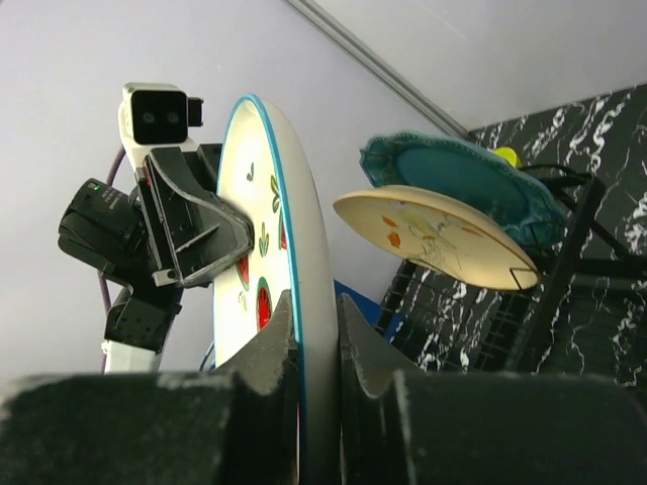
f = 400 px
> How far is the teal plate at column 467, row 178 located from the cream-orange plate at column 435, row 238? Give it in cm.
8.1
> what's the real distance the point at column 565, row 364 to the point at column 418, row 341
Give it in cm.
29.8
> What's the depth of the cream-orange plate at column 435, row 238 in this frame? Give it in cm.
41.5
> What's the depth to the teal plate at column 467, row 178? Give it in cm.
35.6
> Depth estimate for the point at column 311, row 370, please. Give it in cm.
9.4
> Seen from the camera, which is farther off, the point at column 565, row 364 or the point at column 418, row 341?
point at column 418, row 341
